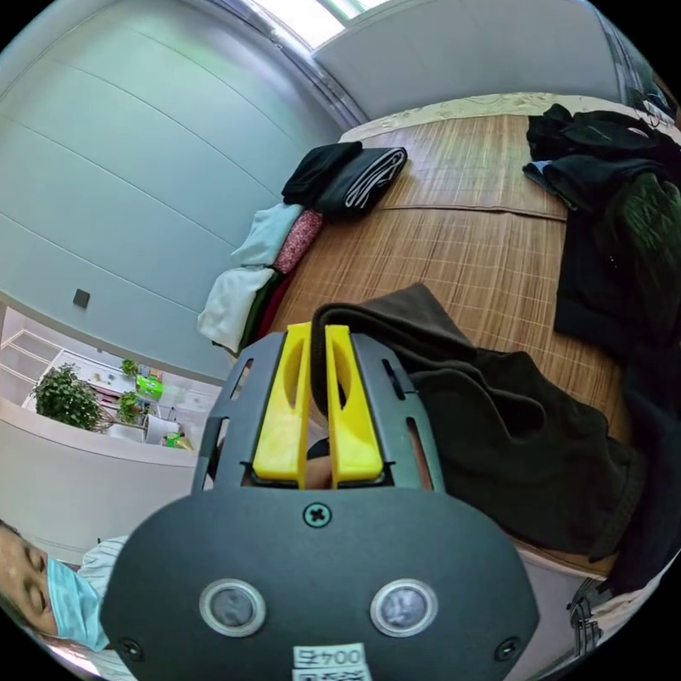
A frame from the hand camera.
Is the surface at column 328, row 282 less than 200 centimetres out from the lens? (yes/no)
Yes.

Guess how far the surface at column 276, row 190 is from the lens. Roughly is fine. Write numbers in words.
One hundred ninety-four centimetres.

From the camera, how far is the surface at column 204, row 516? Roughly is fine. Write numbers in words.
Four centimetres.

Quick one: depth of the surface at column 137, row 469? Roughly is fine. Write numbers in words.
One hundred forty-six centimetres.

